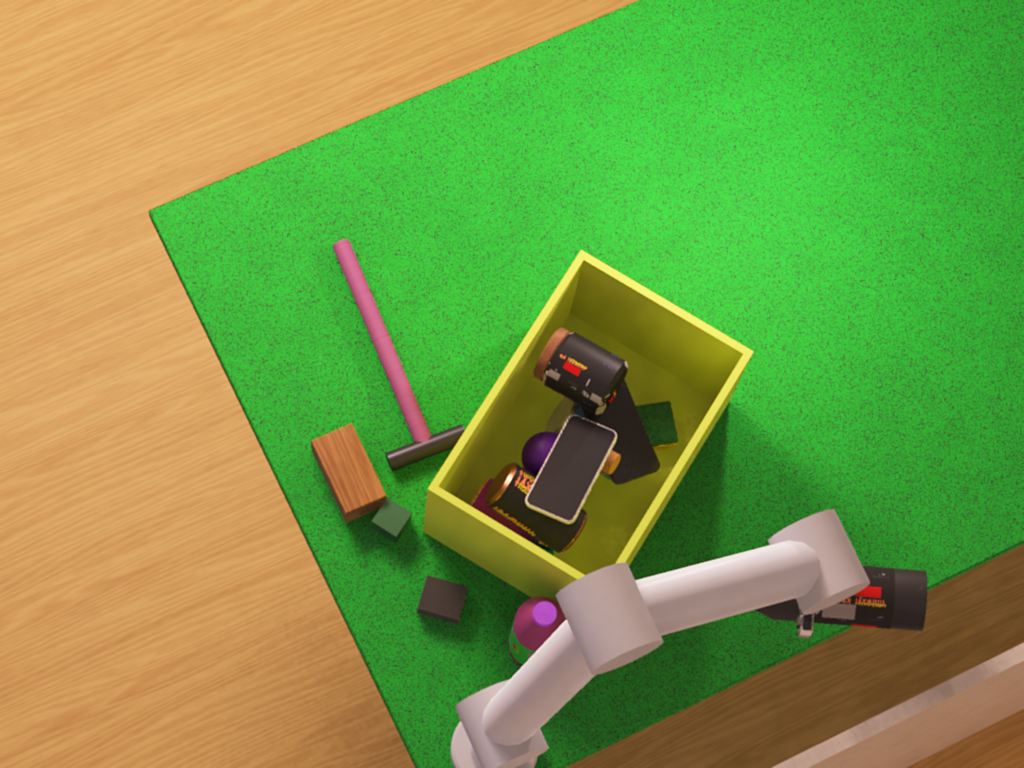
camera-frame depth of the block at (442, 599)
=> Approximately 3.46 m.
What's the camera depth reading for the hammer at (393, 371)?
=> Estimated at 3.55 m.
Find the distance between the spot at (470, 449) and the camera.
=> Around 3.41 m.
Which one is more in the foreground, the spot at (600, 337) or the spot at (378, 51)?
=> The spot at (600, 337) is in front.
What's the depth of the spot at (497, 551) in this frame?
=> Around 3.38 m.
